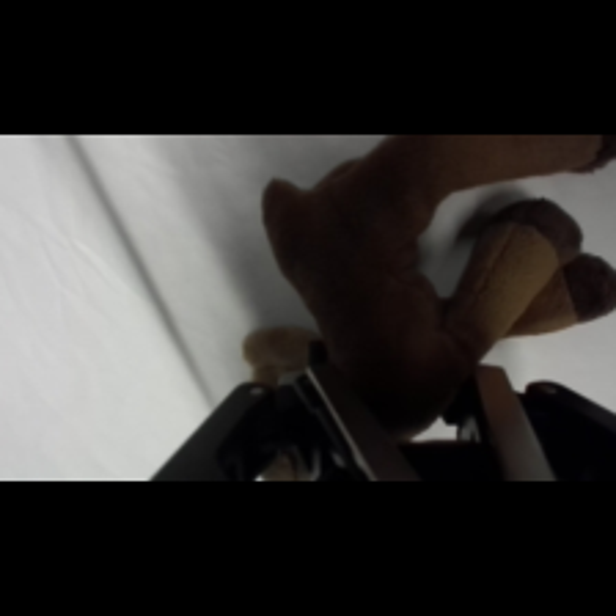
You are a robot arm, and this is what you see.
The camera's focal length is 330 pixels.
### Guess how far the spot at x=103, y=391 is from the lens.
About 7.3 inches.

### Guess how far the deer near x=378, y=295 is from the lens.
About 4.5 inches.

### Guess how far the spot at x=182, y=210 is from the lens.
About 6.2 inches.

